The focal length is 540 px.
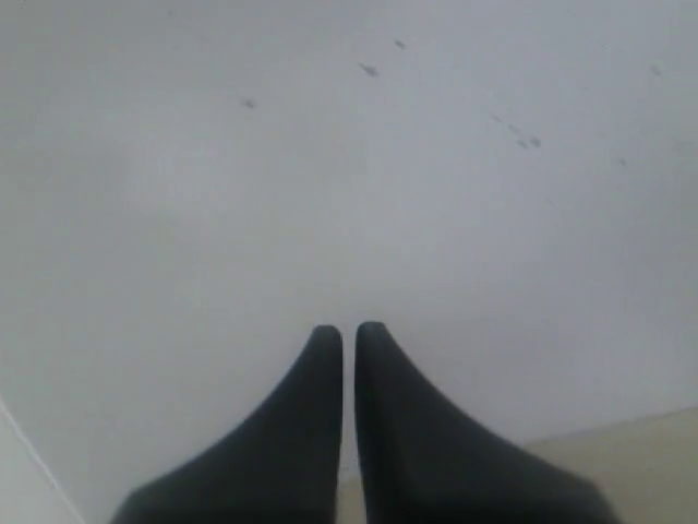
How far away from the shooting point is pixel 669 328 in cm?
48.6

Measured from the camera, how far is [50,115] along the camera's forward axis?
410 millimetres

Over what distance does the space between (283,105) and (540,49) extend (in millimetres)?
189

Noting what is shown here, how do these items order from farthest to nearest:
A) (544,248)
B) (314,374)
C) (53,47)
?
1. (544,248)
2. (53,47)
3. (314,374)

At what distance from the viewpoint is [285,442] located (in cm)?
6.8

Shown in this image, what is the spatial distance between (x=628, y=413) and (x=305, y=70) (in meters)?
0.446

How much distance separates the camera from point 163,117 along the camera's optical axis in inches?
16.13

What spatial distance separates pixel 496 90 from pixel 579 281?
184 mm

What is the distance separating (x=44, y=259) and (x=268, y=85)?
244 millimetres

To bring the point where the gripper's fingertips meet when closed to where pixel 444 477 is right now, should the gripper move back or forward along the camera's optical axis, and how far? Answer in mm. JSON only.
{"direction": "back", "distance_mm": 62}

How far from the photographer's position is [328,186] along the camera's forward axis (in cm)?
42.9

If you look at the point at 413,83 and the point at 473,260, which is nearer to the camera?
the point at 413,83

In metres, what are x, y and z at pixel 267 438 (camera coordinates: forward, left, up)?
(0.069, 0.010, -0.026)

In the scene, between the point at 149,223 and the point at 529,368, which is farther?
the point at 529,368

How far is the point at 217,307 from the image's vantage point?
478mm

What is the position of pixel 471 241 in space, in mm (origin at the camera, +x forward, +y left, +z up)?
(448, -104, -3)

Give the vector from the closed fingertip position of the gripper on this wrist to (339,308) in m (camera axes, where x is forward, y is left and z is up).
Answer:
(0.358, 0.008, -0.031)

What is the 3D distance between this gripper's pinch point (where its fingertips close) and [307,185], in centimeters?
32.0

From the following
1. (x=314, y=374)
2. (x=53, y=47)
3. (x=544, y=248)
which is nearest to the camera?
(x=314, y=374)

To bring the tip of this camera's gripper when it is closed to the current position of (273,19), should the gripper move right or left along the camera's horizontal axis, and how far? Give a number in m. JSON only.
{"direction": "left", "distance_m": 0.054}

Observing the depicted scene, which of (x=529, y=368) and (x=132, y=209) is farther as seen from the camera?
(x=529, y=368)

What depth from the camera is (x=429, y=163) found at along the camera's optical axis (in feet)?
1.379

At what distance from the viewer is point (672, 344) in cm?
49.4

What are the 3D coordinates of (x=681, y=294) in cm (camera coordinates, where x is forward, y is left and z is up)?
(47.0, -28.9, -4.9)

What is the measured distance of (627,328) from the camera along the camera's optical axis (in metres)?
0.486

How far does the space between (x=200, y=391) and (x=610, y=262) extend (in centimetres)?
39.0

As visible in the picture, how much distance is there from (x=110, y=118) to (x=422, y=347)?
0.326 m
